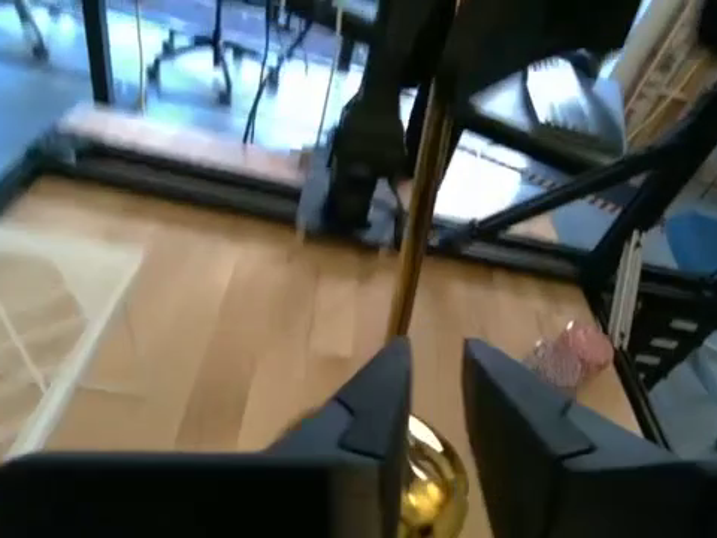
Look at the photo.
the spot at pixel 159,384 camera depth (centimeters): 43.0
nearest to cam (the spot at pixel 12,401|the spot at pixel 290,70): spot at pixel 12,401
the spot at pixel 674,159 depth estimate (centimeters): 53.8
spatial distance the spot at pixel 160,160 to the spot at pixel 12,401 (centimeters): 45.0
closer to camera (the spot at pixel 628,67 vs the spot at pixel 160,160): spot at pixel 160,160
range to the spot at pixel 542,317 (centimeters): 61.4
